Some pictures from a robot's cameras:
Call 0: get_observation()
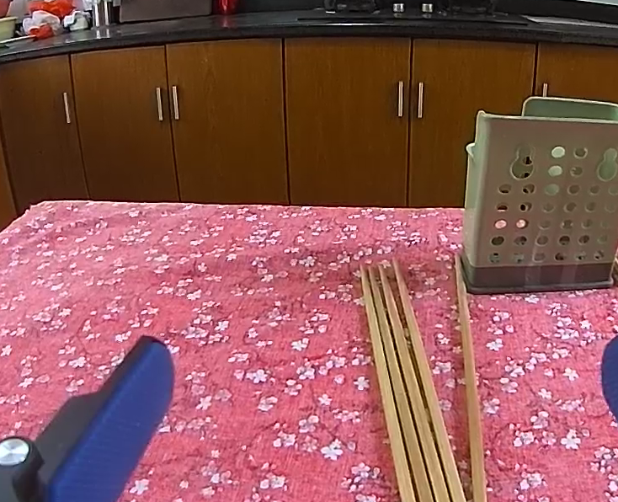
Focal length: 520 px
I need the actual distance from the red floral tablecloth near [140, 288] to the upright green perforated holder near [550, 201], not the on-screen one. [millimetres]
324mm
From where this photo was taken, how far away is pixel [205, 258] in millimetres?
441mm
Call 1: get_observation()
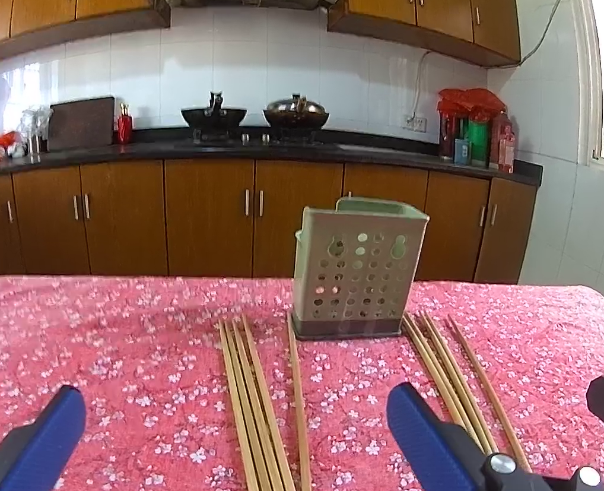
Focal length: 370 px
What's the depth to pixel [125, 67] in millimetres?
1710mm
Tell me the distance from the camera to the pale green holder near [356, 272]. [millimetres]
368mm
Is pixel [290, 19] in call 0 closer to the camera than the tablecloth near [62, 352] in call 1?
no
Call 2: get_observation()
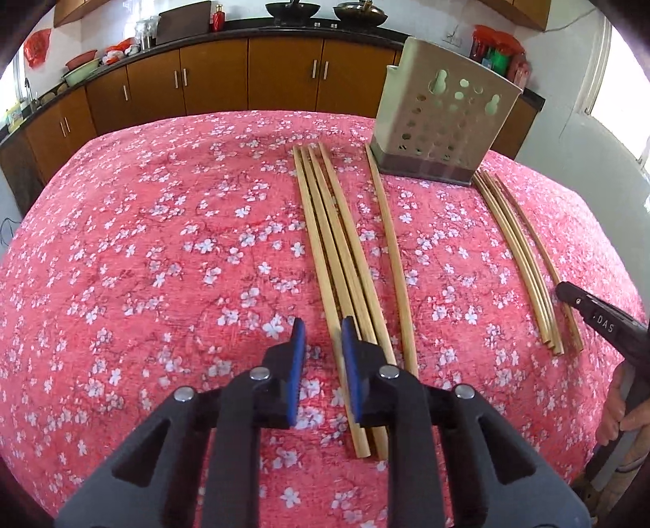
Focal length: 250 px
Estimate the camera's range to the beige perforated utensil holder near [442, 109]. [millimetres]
174mm
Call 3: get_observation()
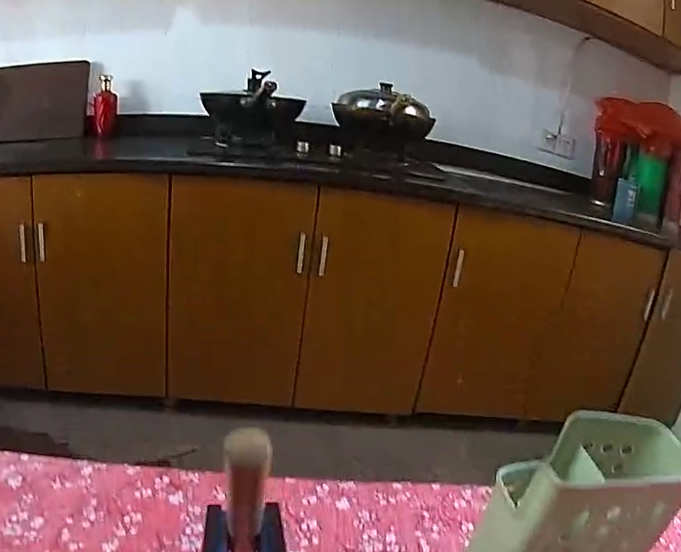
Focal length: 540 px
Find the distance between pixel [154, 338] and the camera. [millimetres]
1420mm
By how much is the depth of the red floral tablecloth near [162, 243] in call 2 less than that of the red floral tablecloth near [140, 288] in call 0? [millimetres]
256mm
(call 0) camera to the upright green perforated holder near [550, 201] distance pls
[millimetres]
343mm
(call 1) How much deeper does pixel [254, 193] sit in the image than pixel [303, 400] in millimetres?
1217mm
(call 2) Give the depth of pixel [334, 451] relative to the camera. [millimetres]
94mm
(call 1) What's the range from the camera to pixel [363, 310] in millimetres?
388mm
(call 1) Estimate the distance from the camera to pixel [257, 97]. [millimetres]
1900mm
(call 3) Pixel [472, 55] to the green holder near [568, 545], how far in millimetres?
1906mm
